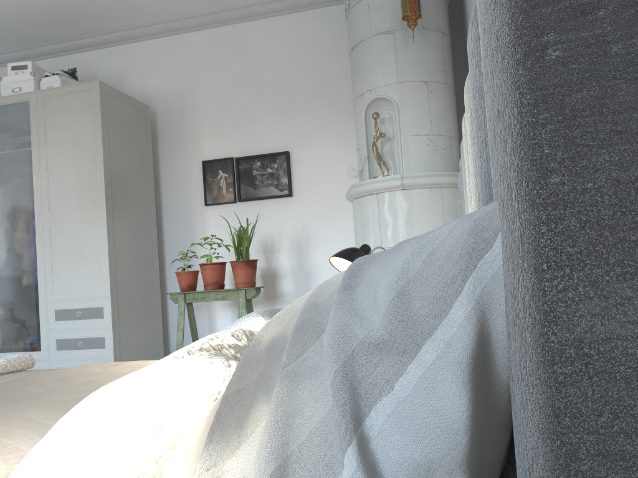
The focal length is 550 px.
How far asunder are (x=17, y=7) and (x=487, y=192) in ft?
14.3

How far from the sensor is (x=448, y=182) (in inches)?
119

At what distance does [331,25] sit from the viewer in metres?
3.98

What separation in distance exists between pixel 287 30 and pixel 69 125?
65.7 inches

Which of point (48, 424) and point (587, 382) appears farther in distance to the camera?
point (48, 424)

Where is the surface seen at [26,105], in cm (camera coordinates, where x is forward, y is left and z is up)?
(635, 336, 165)

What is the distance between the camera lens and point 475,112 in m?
0.51

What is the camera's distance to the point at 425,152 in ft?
10.2

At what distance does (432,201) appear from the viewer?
3.03 metres

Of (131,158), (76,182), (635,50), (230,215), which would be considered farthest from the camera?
(230,215)

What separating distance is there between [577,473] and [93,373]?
138 centimetres

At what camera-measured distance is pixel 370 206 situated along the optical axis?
3149mm

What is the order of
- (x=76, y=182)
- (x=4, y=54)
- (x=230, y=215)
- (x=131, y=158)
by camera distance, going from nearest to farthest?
1. (x=76, y=182)
2. (x=131, y=158)
3. (x=230, y=215)
4. (x=4, y=54)

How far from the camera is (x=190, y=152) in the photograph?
13.8 ft

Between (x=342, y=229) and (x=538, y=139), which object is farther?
(x=342, y=229)

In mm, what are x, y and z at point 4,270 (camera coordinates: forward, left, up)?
(5694, 3240, -220)

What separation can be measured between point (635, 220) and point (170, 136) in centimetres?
428

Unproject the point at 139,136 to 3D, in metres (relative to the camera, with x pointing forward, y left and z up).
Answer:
(3.99, 1.30, 0.81)

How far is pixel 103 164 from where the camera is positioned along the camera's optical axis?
11.6ft

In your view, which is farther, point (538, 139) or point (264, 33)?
point (264, 33)

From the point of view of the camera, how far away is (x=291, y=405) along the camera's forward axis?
0.43 metres

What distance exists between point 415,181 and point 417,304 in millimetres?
2681

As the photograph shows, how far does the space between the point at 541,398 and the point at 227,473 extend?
0.26 m
